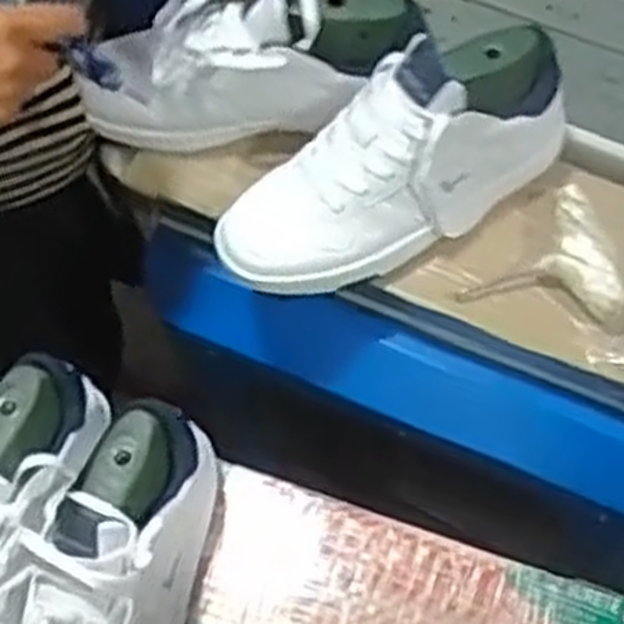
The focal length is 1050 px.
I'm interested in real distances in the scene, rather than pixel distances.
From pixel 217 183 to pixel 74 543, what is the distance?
0.310m

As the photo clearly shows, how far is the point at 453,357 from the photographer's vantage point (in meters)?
0.825

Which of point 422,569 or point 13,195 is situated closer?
point 422,569

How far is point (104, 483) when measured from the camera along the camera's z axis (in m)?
0.687

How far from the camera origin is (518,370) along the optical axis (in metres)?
0.802

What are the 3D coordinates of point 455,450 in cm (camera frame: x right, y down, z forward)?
(11.7, 11.3, 84.4)

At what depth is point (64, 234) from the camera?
3.732 feet

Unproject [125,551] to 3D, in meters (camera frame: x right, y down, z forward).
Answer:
(-0.117, 0.152, 0.672)

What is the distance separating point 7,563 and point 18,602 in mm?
26

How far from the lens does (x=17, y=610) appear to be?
69.6cm

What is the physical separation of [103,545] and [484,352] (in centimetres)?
32.4

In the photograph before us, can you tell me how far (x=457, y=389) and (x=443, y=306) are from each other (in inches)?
3.14

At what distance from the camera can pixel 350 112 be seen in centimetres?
73.0

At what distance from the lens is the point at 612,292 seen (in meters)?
0.738

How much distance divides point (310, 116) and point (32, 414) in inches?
11.72

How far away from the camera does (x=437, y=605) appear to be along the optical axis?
754 mm

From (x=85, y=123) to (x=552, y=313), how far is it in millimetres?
382

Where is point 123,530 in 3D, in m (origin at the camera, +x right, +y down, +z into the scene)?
(-0.117, 0.138, 0.666)

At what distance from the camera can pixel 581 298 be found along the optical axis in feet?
2.484
